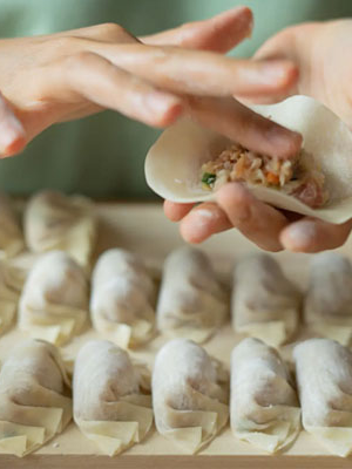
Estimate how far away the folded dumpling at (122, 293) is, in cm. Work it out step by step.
Opposite edges: (125, 249), (122, 347)
Real span ≈ 4.4 cm
Apparent span = √((125 − 122)² + (347 − 249)²) = 98 px
Focal length ≈ 1300 px
Depth = focal length × real span / apparent span = 1300 × 4.4 / 98 = 58.4 cm
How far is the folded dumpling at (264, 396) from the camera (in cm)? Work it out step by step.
Opposite edges: (264, 342), (263, 452)
Real span ≈ 4.5 cm
Apparent span = √((264 − 263)² + (452 − 342)²) = 110 px
Depth = focal length × real span / apparent span = 1300 × 4.5 / 110 = 53.2 cm
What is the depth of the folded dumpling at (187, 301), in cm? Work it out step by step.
Opposite edges: (192, 247), (192, 340)
Real span ≈ 4.3 cm
Apparent span = 340 − 247 = 93 px
Depth = focal length × real span / apparent span = 1300 × 4.3 / 93 = 60.1 cm
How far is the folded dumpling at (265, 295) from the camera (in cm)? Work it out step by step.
Opposite edges: (265, 253), (265, 343)
Real span ≈ 4.1 cm
Apparent span = 343 − 253 = 90 px
Depth = focal length × real span / apparent span = 1300 × 4.1 / 90 = 59.2 cm
